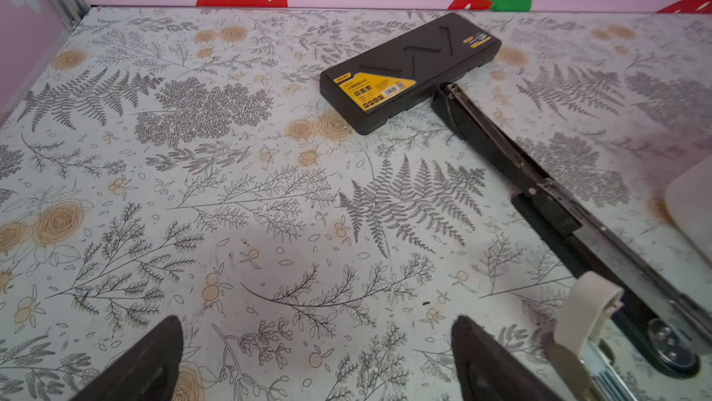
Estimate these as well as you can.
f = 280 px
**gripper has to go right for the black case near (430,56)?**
yep

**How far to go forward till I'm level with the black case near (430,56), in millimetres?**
313

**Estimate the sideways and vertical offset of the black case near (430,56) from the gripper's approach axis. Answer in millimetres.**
right: 147, up: 53

